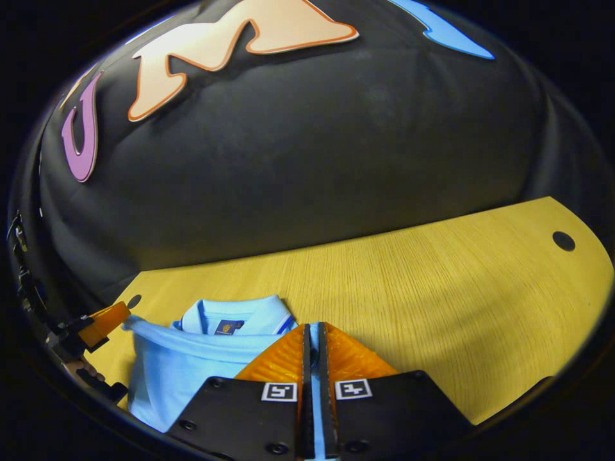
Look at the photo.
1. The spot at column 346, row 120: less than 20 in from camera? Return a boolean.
true
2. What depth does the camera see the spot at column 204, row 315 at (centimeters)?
24.5 cm
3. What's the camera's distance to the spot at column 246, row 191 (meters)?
0.278 m
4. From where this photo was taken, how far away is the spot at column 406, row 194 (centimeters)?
26.2 cm
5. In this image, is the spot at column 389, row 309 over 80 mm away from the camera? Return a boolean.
true
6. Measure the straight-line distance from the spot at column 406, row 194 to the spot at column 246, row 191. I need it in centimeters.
22.8 cm
